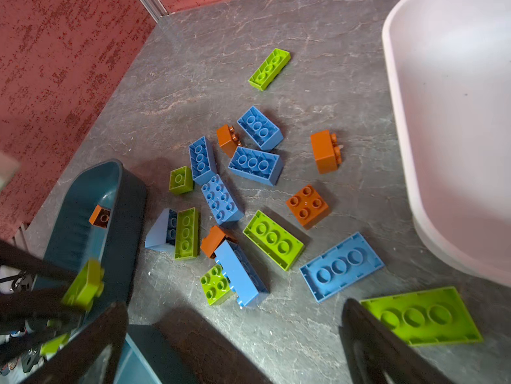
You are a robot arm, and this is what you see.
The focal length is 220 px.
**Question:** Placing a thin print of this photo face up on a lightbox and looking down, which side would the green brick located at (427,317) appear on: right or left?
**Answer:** right

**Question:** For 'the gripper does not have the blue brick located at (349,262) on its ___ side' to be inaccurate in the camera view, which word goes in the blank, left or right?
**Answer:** right

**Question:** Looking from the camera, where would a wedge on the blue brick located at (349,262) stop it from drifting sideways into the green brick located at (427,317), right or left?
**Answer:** right

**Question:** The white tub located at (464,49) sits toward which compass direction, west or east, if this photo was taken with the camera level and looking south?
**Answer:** west

